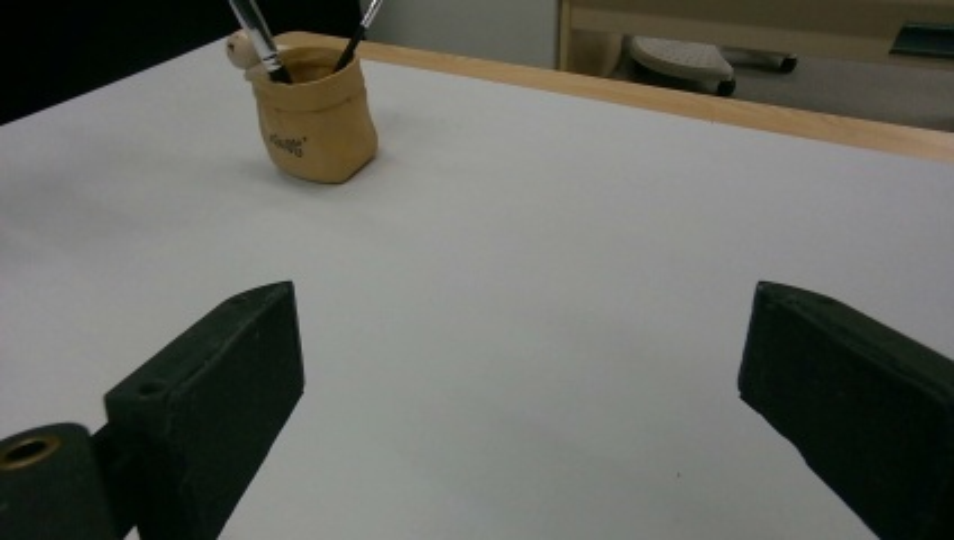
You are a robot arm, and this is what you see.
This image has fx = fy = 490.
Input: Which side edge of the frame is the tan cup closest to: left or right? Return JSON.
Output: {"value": "left"}
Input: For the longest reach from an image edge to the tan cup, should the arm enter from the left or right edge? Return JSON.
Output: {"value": "right"}
